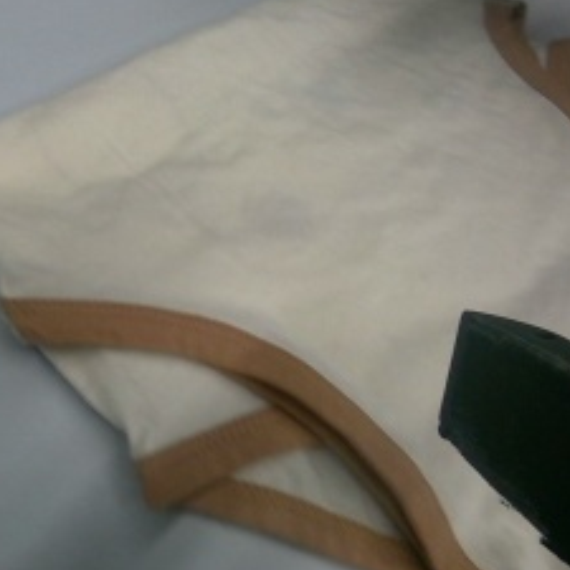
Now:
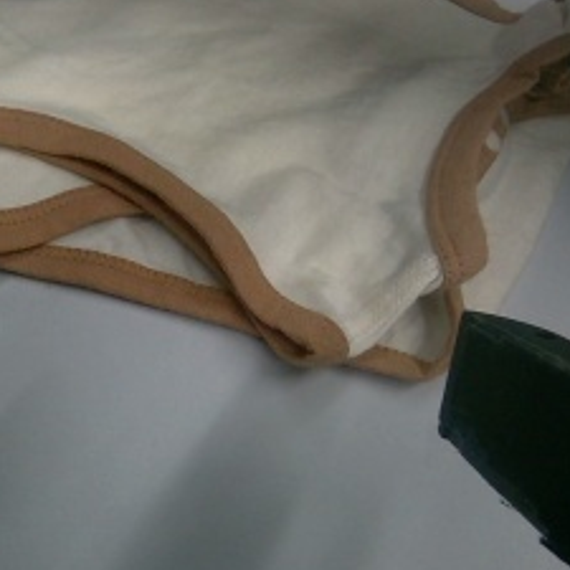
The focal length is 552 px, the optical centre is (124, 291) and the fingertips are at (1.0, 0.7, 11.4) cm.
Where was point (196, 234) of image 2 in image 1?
[381, 481]
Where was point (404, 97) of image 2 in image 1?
out of view
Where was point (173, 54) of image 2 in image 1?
[345, 241]
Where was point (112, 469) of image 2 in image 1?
out of view
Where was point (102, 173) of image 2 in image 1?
[282, 398]
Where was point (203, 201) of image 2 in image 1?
[388, 440]
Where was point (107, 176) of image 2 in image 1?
[287, 401]
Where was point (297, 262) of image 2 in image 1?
[484, 514]
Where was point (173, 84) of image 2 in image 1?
[347, 281]
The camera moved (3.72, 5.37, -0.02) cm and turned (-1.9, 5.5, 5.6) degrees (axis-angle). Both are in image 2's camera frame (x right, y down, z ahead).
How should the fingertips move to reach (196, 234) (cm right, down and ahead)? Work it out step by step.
In image 1: (381, 481)
Lens distortion: small
With the camera's turn undone = (381, 481) rotated by (1.9, -5.5, -5.6) degrees = (332, 432)
Shift in y = 432 - 234 = 198 px
Pixels from centre = 432 - 291 = 141 px
Depth = (focal length * move down - pixels from centre * move ahead) / shift = (552 * 5.37 - 141 * (-0.02)) / 198 = (2964.24 - (-2.82)) / 198 = 2967.06 / 198 = 15.0 cm
Right of the camera = (x - centre x) * depth / focal length = (196 - 124) * 15.0 / 552 = 2.0 cm
Down from the camera = (y - centre y) * depth / focal length = (234 - 291) * 15.0 / 552 = -1.5 cm
Offset = (right, down, depth) - fingertips = (2.0, -1.5, 15.0) - (1.0, 0.7, 11.4) = (1.0, -2.2, 3.6) cm
Between the fingers? no
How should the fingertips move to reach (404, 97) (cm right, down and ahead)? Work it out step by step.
In image 1: out of view, so can't triangulate
Depth ~ 19.8 cm
Right of the camera = (x - centre x) * depth / focal length = (404 - 124) * 19.8 / 552 = 10.0 cm
Down from the camera = (y - centre y) * depth / focal length = (97 - 291) * 19.8 / 552 = -7.0 cm
Offset = (right, down, depth) - fingertips = (10.0, -7.0, 19.8) - (1.0, 0.7, 11.4) = (9.0, -7.7, 8.4) cm
Between the fingers? no
